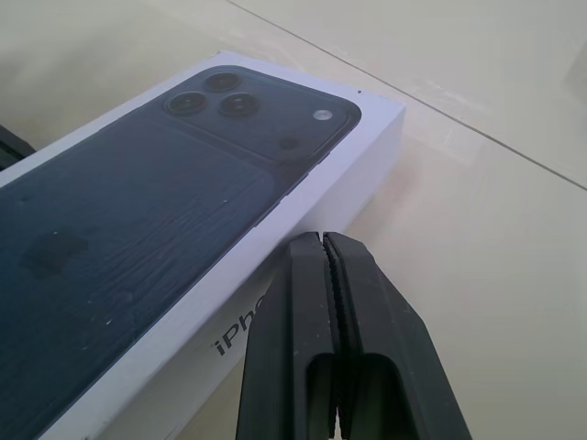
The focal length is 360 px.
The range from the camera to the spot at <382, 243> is 6.1 inches.
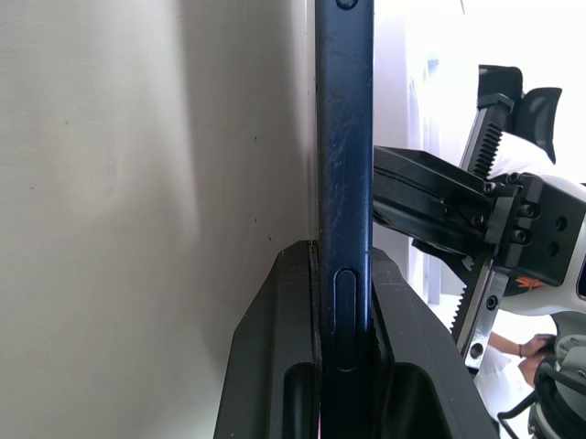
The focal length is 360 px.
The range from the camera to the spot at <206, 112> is 3.7 inches.
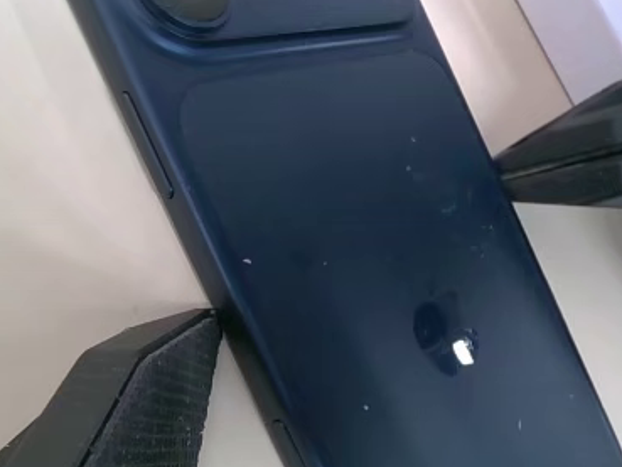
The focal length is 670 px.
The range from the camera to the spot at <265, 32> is 4.7 inches.
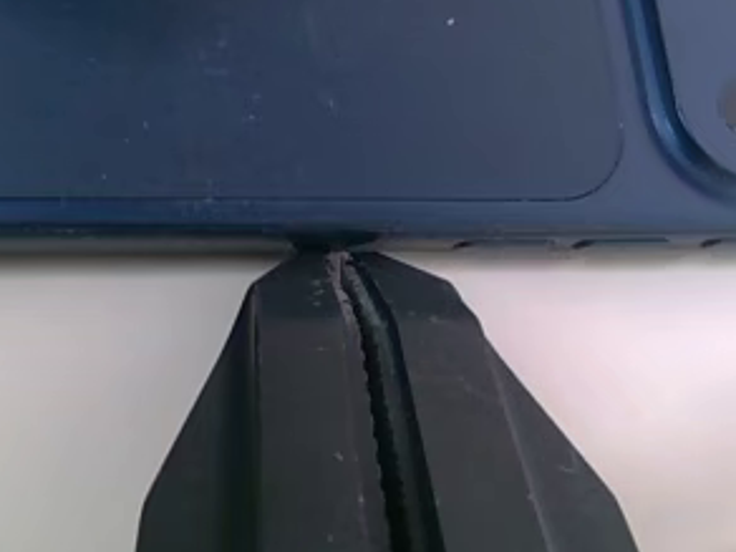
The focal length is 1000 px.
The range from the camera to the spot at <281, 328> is 3.0 inches.
